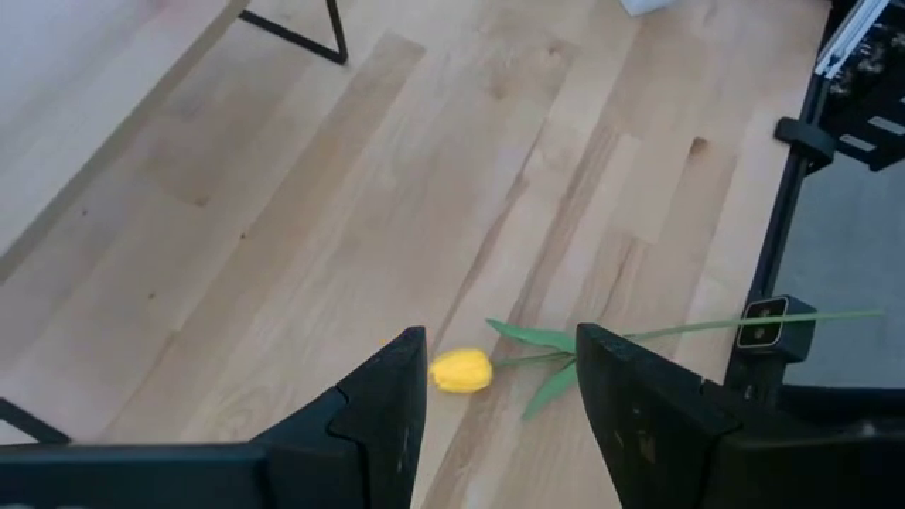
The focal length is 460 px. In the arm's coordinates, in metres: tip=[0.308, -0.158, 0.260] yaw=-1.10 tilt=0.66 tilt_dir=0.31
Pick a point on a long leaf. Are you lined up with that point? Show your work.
Long leaf: at (557, 340)
Where the gripper would land if lowered straight down: (430, 383)
Offset right in the picture ~ 0.102 m
Offset up in the picture ~ 0.033 m
Picture right, in the arm's axes = (cos(yaw), sin(yaw)) = (cos(-1.10), sin(-1.10)) = (0.454, -0.891)
Picture up, in the arm's axes = (-sin(yaw), cos(yaw)) = (0.891, 0.454)
Move = offset right * picture right + offset up * picture up = 0.102 * (0.454, -0.891) + 0.033 * (0.891, 0.454) = (0.076, -0.076) m
New position = tip + move = (0.308, -0.158) + (0.076, -0.076) = (0.384, -0.234) m
Distance to move = sqrt(0.076**2 + (-0.076)**2) = 0.107 m
Lined up (within 0.02 m)? 0.107 >= 0.02, so no
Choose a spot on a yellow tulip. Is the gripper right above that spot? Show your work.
Yellow tulip: at (460, 372)
Where the gripper would land if lowered straight down: (430, 383)
Offset right in the picture ~ 0.020 m
Offset up in the picture ~ 0.007 m
Picture right, in the arm's axes = (cos(yaw), sin(yaw)) = (cos(-1.10), sin(-1.10)) = (0.454, -0.891)
Picture up, in the arm's axes = (-sin(yaw), cos(yaw)) = (0.891, 0.454)
Move = offset right * picture right + offset up * picture up = 0.020 * (0.454, -0.891) + 0.007 * (0.891, 0.454) = (0.015, -0.015) m
New position = tip + move = (0.308, -0.158) + (0.015, -0.015) = (0.323, -0.173) m
Distance to move = sqrt(0.015**2 + (-0.015)**2) = 0.021 m
Lined up (within 0.02 m)? 0.021 >= 0.02, so no
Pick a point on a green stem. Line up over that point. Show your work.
Green stem: at (765, 320)
Where the gripper would land if lowered straight down: (430, 383)
Offset right in the picture ~ 0.256 m
Offset up in the picture ~ 0.044 m
Picture right, in the arm's axes = (cos(yaw), sin(yaw)) = (cos(-1.10), sin(-1.10)) = (0.454, -0.891)
Picture up, in the arm's axes = (-sin(yaw), cos(yaw)) = (0.891, 0.454)
Move = offset right * picture right + offset up * picture up = 0.256 * (0.454, -0.891) + 0.044 * (0.891, 0.454) = (0.155, -0.208) m
New position = tip + move = (0.308, -0.158) + (0.155, -0.208) = (0.463, -0.366) m
Distance to move = sqrt(0.155**2 + (-0.208)**2) = 0.259 m
Already lined up (within 0.02 m)? 0.259 >= 0.02, so no
